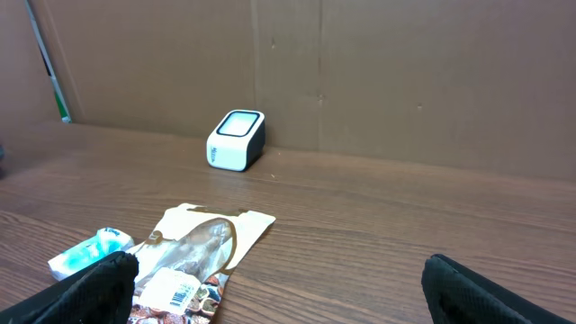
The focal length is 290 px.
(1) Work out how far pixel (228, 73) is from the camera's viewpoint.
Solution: 666 millimeters
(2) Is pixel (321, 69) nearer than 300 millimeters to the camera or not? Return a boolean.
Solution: False
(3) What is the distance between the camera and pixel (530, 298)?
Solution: 297 millimeters
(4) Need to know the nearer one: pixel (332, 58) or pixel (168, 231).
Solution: Pixel (168, 231)
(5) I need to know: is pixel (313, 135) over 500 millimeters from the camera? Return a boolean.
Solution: True
